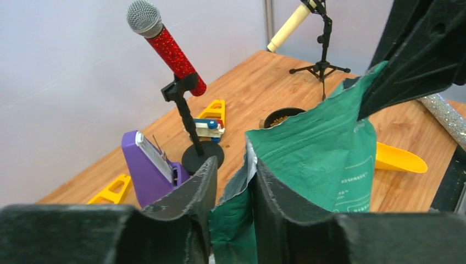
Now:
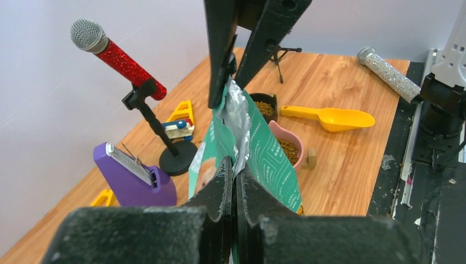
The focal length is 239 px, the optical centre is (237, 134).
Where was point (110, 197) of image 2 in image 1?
[126, 183]
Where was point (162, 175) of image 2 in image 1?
[183, 173]
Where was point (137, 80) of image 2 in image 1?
[180, 72]
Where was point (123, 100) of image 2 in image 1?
[163, 91]
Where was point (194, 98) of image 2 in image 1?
[228, 99]
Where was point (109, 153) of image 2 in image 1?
[138, 142]
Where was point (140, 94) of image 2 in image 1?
[180, 87]
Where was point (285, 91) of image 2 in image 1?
hidden
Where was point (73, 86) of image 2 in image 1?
[114, 64]
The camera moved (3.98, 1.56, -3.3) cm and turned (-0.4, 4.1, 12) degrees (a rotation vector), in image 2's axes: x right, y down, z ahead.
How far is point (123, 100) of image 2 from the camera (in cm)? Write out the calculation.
In image 1: (163, 91)
Lens distortion: small
Without the rotation = (163, 91) rotated by (0.4, -4.1, -12) degrees = (136, 107)
Disparity in x = 136 - 123 = 13 px
Pixels from centre = 136 - 237 = -101 px
Depth = (focal length × move right - pixels from centre × move ahead) / disparity = (239 × 3.98 - (-101) × (-3.3)) / 13 = (951.22 - 333.3) / 13 = 617.92 / 13 = 47.5 cm
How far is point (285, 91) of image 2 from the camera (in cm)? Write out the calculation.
In image 1: hidden, so can't triangulate
Estimated depth ≈ 72.0 cm
